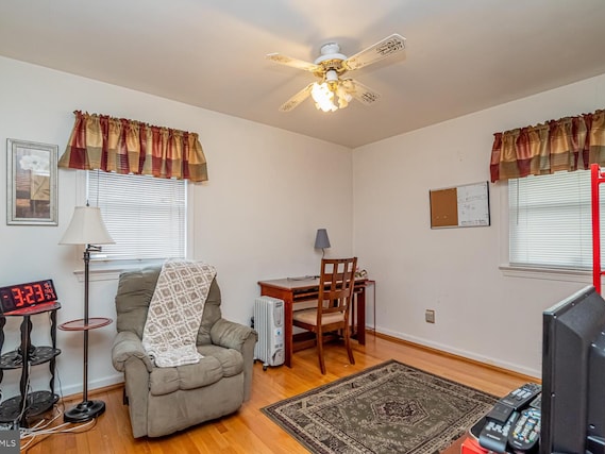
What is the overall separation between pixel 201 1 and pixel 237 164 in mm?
1828

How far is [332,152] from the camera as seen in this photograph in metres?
4.48

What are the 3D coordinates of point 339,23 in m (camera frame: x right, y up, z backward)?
(0.22, 1.20, -2.03)

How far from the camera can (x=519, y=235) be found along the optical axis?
10.6 feet

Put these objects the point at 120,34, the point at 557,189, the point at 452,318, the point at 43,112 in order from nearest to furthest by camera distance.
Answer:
the point at 120,34 → the point at 43,112 → the point at 557,189 → the point at 452,318

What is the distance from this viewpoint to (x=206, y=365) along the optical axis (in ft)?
7.18

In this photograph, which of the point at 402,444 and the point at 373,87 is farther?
the point at 373,87

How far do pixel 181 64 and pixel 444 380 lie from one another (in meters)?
3.32

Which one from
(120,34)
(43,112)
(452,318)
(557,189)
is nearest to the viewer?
(120,34)

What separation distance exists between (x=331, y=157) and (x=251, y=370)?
2.88 metres

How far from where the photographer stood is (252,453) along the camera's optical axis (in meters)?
1.95

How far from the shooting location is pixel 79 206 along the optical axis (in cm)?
238

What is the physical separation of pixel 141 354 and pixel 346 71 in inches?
87.4

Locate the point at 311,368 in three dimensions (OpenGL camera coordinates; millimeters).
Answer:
(76, -1343, -3247)

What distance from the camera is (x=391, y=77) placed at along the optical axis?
2705 millimetres

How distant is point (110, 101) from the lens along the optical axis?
275 cm

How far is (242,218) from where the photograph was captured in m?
3.57

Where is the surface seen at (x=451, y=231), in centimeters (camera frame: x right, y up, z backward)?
(157, -5, -370)

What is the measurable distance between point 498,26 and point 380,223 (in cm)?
258

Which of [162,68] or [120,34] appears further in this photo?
[162,68]

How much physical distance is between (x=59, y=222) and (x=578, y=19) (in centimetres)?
368

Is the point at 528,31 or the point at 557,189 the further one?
the point at 557,189

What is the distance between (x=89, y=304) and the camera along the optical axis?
2.63 meters
